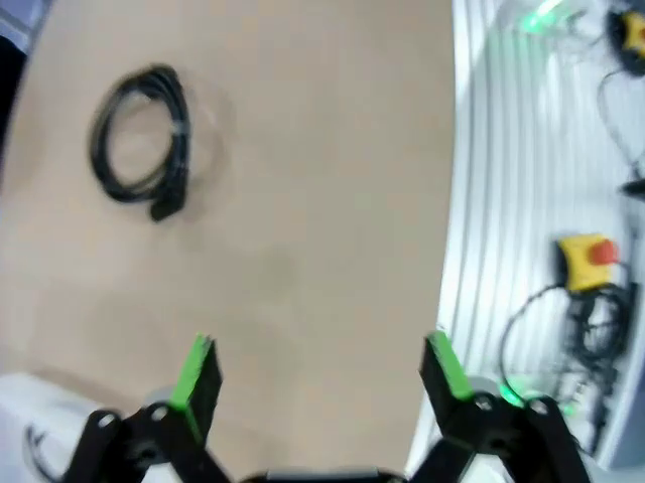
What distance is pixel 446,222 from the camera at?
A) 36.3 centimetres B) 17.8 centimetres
A) 36.3 centimetres
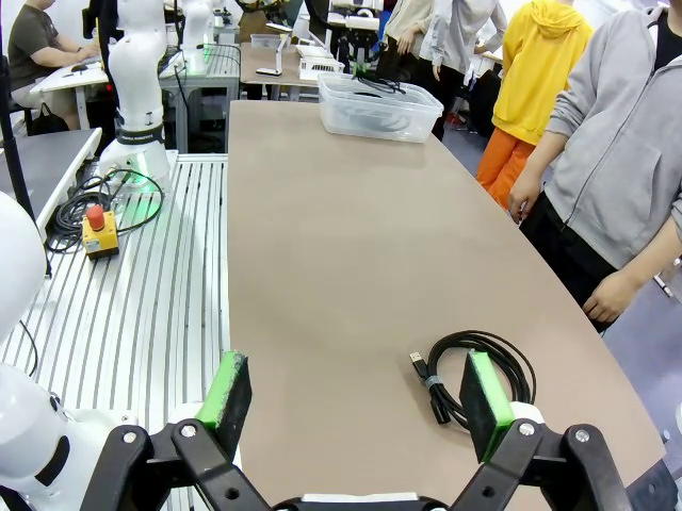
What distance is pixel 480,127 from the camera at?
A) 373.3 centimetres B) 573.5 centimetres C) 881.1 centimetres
A) 373.3 centimetres
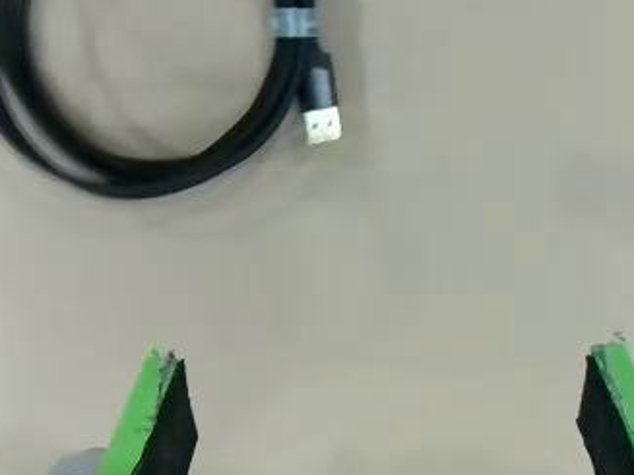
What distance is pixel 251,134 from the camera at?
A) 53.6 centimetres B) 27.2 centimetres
B) 27.2 centimetres
